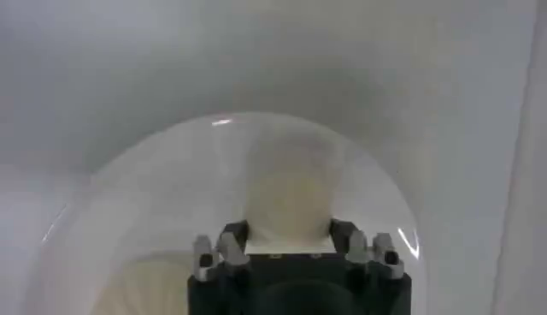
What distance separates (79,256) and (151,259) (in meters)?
0.048

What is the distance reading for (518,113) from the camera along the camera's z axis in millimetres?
284

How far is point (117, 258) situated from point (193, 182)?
7.7 centimetres

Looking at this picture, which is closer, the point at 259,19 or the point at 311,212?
the point at 311,212

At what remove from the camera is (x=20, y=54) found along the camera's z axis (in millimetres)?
182

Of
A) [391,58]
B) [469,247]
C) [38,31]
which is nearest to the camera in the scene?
[38,31]

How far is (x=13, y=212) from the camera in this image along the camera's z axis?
0.609 ft

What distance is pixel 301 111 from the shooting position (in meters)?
0.229

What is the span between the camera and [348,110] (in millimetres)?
239

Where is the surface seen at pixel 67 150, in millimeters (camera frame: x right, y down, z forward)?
(-144, -8, 191)

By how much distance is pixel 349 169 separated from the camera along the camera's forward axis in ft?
0.775

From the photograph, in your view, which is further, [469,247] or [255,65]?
[469,247]

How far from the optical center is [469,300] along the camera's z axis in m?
0.284

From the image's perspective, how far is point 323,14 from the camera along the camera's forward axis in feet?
0.752

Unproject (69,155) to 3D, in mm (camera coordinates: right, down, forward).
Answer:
(-143, -4, 191)

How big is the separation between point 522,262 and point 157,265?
362 mm

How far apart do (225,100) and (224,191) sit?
69 mm
